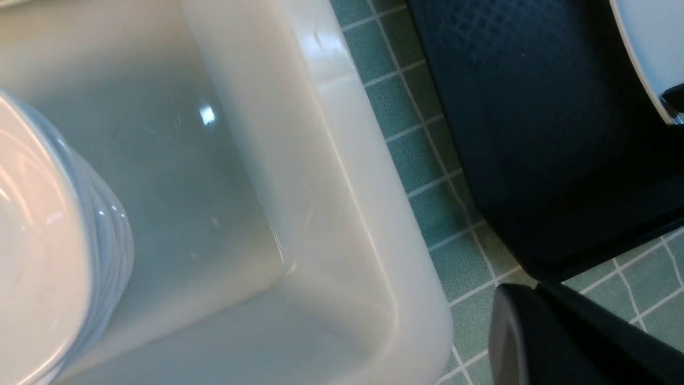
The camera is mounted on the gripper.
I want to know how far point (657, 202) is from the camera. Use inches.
Approximately 14.8 inches.
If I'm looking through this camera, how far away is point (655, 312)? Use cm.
Approximately 36.5 centimetres.
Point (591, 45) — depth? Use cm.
Approximately 37.3 centimetres.
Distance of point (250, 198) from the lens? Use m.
Approximately 0.297 metres.
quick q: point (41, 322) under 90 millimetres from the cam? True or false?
False.
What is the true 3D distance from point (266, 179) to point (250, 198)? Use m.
Approximately 0.024 metres.
